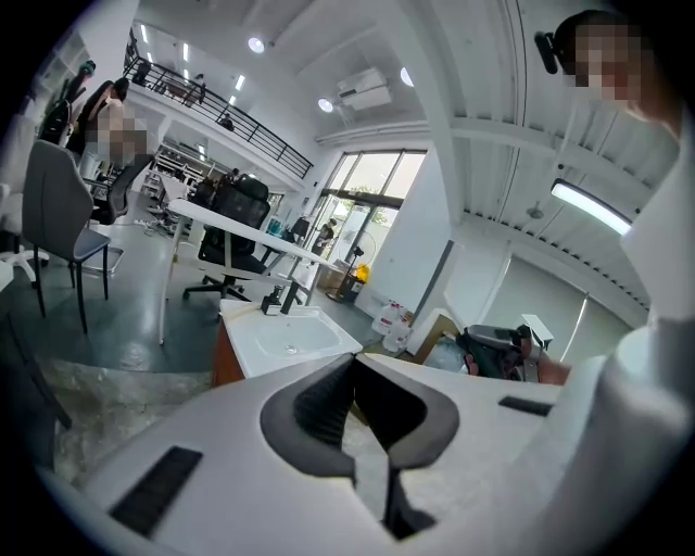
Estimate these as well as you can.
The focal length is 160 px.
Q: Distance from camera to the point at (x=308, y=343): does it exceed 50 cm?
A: Yes.
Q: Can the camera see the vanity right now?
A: Yes.
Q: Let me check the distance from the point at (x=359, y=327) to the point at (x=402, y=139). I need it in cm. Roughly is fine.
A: 508 cm.
